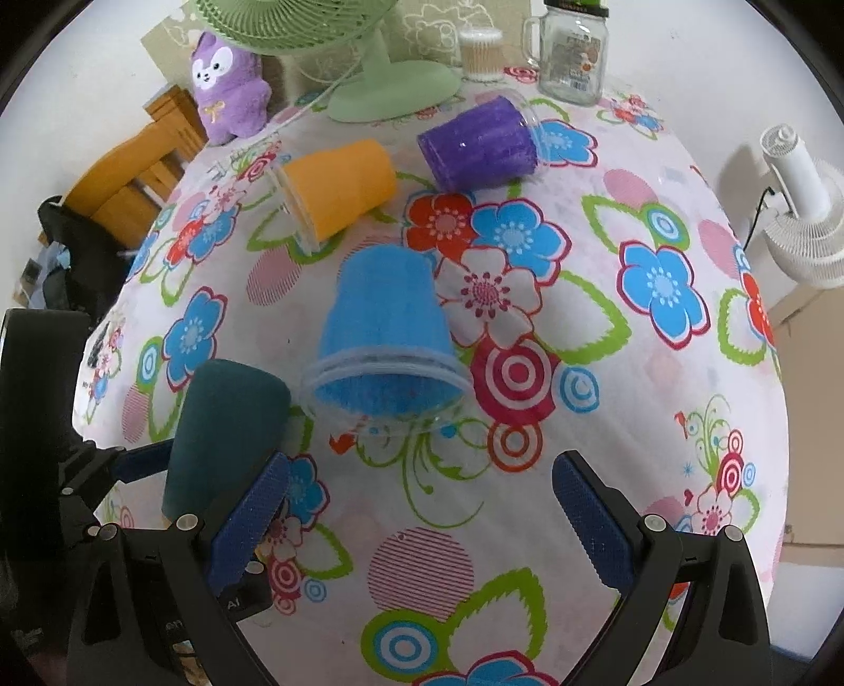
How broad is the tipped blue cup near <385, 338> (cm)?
5.9
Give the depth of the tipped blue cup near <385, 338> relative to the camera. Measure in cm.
12.0
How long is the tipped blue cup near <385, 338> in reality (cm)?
9.0
